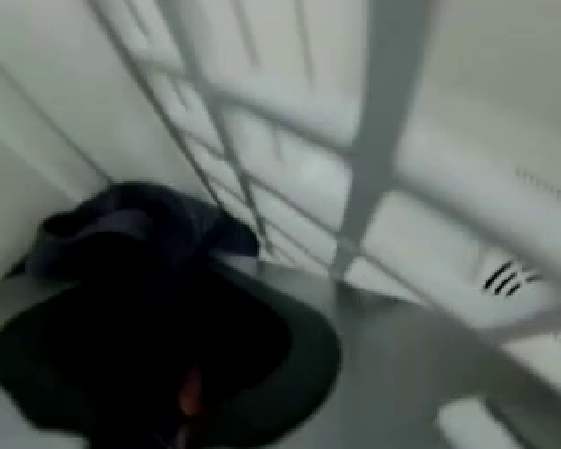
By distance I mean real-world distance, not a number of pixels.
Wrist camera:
The spot at pixel (x=300, y=323) and the spot at pixel (x=272, y=279) are 2.0 centimetres apart.
The nearer to the camera, of the spot at pixel (x=279, y=290) and the spot at pixel (x=20, y=323), is the spot at pixel (x=20, y=323).
In camera coordinates, the spot at pixel (x=300, y=323) has a depth of 7.5 centimetres.
In this photo, of the spot at pixel (x=34, y=302) and the spot at pixel (x=272, y=279), the one closer to the camera is the spot at pixel (x=34, y=302).
In the real scene, the spot at pixel (x=20, y=307) and the spot at pixel (x=54, y=284) are separated by 1.4 centimetres, point to point.
From where the picture was taken, the spot at pixel (x=20, y=307) is about 4.9 centimetres away.
The estimated depth of the spot at pixel (x=54, y=284) from the camera is 6.2 centimetres.
The spot at pixel (x=34, y=302) and the spot at pixel (x=20, y=323) sit about 0.7 centimetres from each other.
